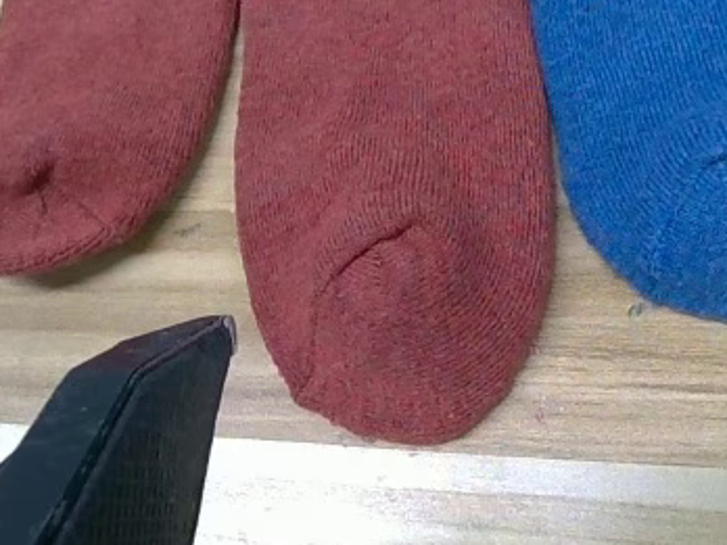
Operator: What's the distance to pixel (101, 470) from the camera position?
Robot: 6.8 cm
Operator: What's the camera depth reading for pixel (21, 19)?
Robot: 26.3 cm
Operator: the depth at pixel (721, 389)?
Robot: 16.1 cm
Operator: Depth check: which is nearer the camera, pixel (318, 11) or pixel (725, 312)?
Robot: pixel (725, 312)
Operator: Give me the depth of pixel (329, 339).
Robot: 18.4 cm
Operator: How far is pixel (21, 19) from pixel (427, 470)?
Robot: 19.2 cm
